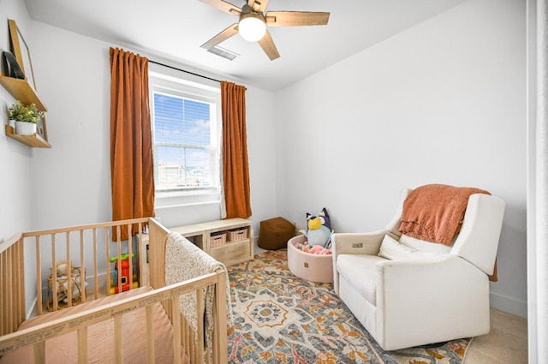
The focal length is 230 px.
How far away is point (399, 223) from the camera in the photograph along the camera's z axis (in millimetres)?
2070

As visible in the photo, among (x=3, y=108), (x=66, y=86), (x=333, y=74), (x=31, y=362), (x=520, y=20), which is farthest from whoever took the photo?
(x=333, y=74)

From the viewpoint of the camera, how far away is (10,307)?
1192 millimetres

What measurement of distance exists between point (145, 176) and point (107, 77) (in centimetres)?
108

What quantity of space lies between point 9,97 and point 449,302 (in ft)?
10.2

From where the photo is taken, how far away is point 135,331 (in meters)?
1.14

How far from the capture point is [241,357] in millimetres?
1407

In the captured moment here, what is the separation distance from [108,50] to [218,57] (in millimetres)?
1122

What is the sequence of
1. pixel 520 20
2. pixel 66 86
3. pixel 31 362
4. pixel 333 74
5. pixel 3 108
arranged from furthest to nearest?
pixel 333 74 > pixel 66 86 > pixel 520 20 > pixel 3 108 > pixel 31 362

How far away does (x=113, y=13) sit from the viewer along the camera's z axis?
196 centimetres

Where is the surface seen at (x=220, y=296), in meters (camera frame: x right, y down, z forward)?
(-0.22, 0.46, 0.93)

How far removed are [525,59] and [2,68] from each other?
11.4 feet

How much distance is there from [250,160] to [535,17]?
120 inches

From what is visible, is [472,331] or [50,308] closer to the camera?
[472,331]

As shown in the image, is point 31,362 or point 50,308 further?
point 50,308

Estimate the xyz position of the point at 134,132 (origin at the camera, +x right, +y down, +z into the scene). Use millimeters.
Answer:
(-1501, -533, 2453)

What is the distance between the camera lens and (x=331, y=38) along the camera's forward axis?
2.37 metres

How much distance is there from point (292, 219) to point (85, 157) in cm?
272

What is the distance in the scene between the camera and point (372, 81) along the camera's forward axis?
2566 mm

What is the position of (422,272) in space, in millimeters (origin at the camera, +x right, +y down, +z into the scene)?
(890, 544, 1370)

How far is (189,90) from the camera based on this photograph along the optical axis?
3068mm

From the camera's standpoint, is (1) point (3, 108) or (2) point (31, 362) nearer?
(2) point (31, 362)

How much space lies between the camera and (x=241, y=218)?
3.26 m
